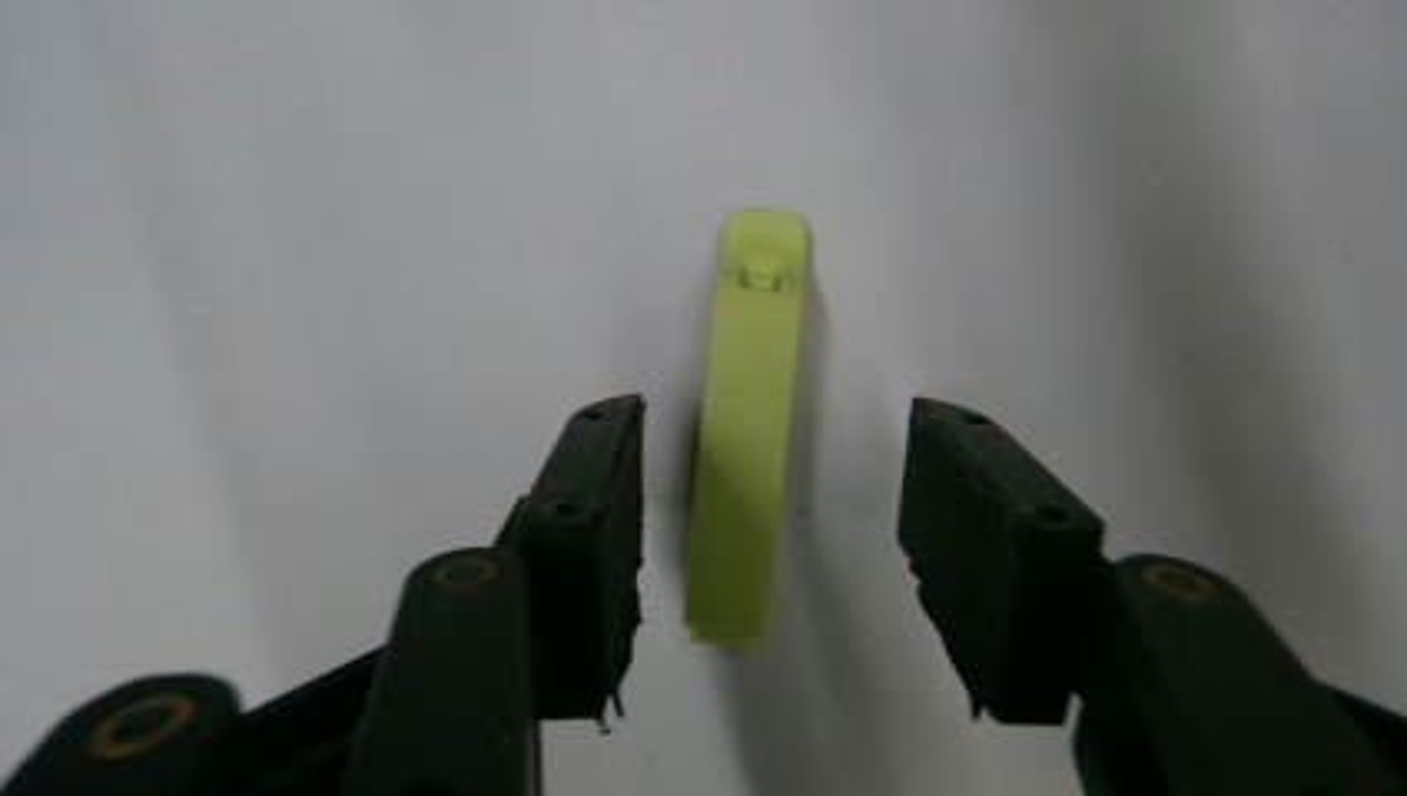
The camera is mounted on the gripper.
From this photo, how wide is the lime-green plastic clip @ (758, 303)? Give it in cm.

1.3 centimeters

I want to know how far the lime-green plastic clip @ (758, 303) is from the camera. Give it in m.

0.108 meters

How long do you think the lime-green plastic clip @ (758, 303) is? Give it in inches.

2.6 inches

